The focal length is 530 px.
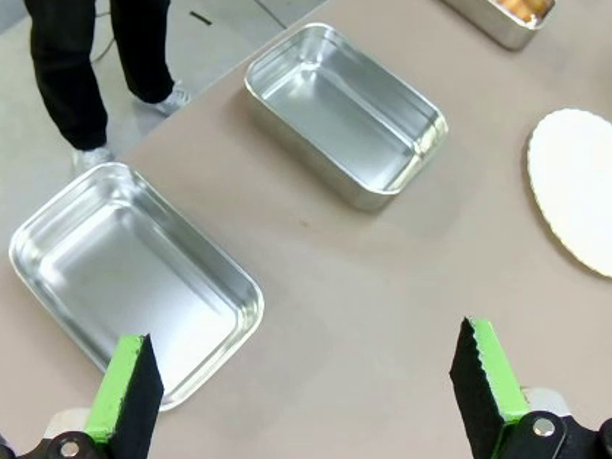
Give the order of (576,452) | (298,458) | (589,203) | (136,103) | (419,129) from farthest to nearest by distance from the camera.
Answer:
(136,103) → (589,203) → (419,129) → (298,458) → (576,452)

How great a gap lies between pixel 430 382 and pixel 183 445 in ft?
0.719

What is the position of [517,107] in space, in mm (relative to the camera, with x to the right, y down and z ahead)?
(264, -147, 609)

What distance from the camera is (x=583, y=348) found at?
0.500 metres

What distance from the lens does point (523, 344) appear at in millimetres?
487

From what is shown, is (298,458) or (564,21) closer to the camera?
(298,458)

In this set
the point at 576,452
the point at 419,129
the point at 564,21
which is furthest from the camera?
the point at 564,21

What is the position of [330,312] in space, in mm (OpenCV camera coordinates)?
(22, 72, 459)

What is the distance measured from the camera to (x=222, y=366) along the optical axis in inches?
16.58

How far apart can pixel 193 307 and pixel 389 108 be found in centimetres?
28.0

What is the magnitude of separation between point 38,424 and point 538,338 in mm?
464

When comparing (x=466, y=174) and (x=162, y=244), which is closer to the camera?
(x=162, y=244)

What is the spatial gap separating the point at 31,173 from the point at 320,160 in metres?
1.225

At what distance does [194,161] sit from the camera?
0.485 meters

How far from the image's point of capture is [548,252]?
535 mm

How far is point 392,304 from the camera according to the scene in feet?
1.557

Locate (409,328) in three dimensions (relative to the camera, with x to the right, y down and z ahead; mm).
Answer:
(94, 89, 469)

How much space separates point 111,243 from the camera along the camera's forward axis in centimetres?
43.6

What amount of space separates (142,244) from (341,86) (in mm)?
265

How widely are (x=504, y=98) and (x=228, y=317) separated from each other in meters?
0.426

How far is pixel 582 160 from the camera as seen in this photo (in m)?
0.590

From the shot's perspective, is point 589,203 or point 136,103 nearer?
point 589,203

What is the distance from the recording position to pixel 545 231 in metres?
0.544
